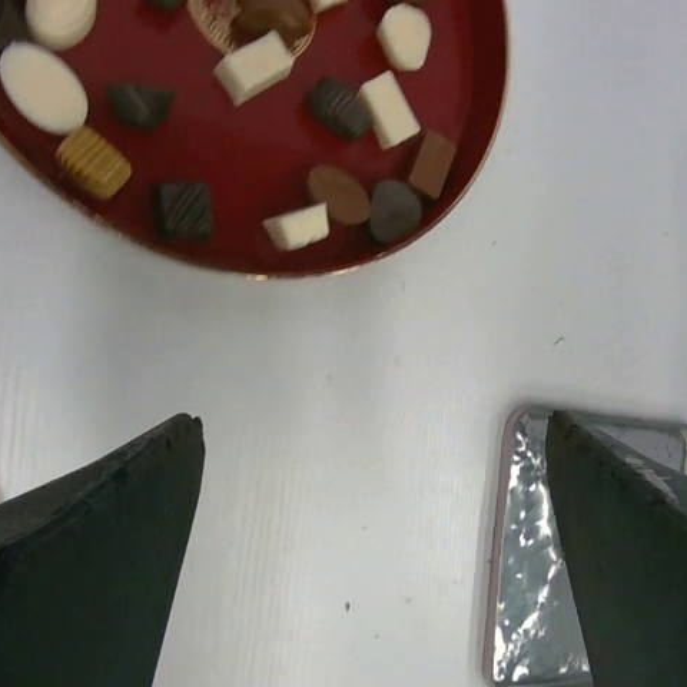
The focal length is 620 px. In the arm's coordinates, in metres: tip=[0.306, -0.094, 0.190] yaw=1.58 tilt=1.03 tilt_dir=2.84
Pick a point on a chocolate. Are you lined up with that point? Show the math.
Chocolate: pixel (338, 110)
Spot straight below the gripper: (213, 406)
Offset right in the picture ≈ 0.056 m
Offset up in the picture ≈ 0.152 m
Picture right, in the arm's axes = (cos(yaw), sin(yaw)) = (cos(1.58), sin(1.58)) = (-0.009, 1.000)
Picture up, in the arm's axes = (-sin(yaw), cos(yaw)) = (-1.000, -0.009)
Move = offset right × picture right + offset up × picture up = 0.056 × (-0.009, 1.000) + 0.152 × (-1.000, -0.009) = (-0.153, 0.055) m
Goal = tip + move = (0.306, -0.094) + (-0.153, 0.055) = (0.153, -0.039) m
Distance to move = √((-0.153)² + 0.055²) = 0.163 m
Lined up (within 0.02 m)? 0.163 ≥ 0.02, so no
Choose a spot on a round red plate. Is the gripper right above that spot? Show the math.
Round red plate: pixel (246, 149)
Spot straight below the gripper: (213, 406)
Offset right in the picture ≈ 0.014 m
Offset up in the picture ≈ 0.132 m
Picture right, in the arm's axes = (cos(yaw), sin(yaw)) = (cos(1.58), sin(1.58)) = (-0.009, 1.000)
Picture up, in the arm's axes = (-sin(yaw), cos(yaw)) = (-1.000, -0.009)
Move = offset right × picture right + offset up × picture up = 0.014 × (-0.009, 1.000) + 0.132 × (-1.000, -0.009) = (-0.132, 0.013) m
Goal = tip + move = (0.306, -0.094) + (-0.132, 0.013) = (0.174, -0.081) m
Distance to move = √((-0.132)² + 0.013²) = 0.133 m
Lined up (within 0.02 m)? 0.133 ≥ 0.02, so no
